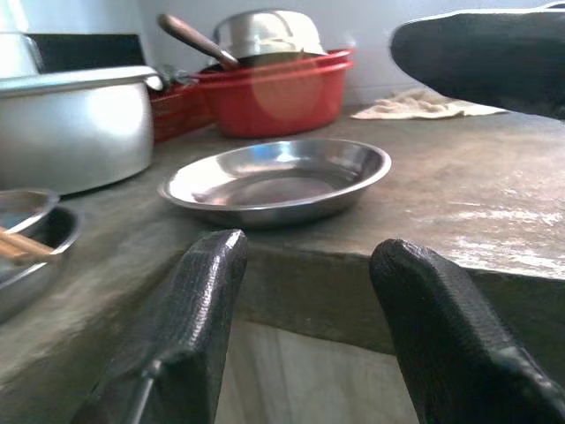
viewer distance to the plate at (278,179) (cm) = 35.5
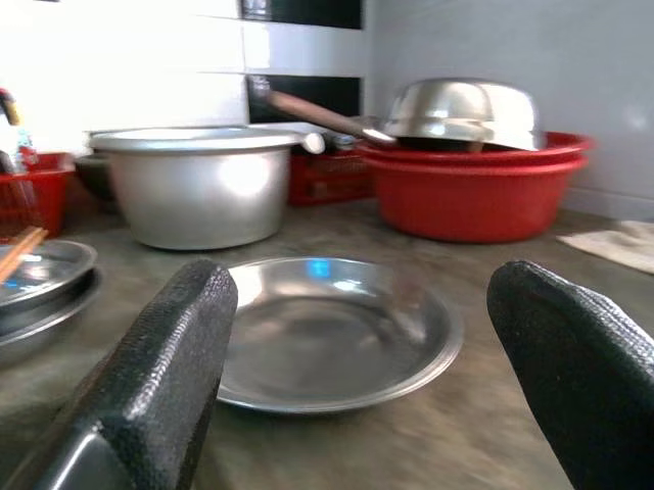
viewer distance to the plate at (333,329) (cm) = 29.7
